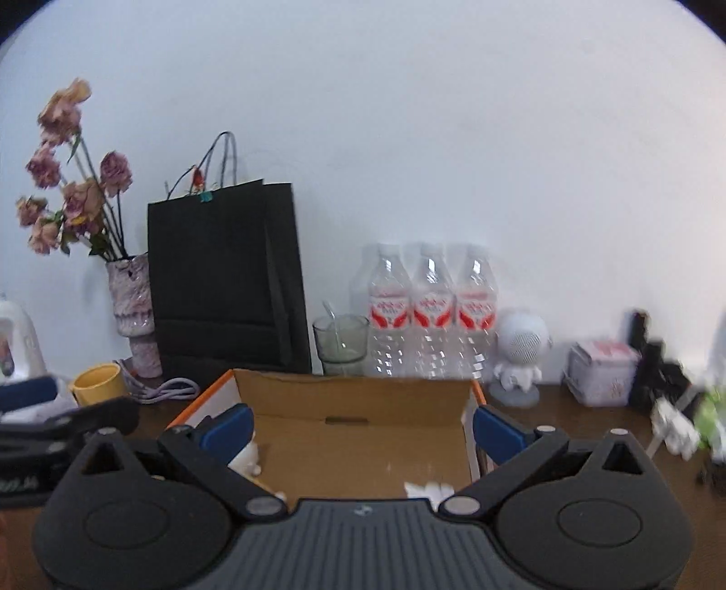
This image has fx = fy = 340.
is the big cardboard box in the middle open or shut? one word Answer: open
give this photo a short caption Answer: cluttered table against a white wall
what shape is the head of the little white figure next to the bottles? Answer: its head is round, like a ball.
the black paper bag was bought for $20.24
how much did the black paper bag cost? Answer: $20.24
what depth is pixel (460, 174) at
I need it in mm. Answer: approximately 445 mm
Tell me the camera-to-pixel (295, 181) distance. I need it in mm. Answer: approximately 497 mm
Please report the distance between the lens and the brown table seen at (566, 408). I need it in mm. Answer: approximately 434 mm
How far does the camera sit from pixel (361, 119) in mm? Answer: approximately 445 mm
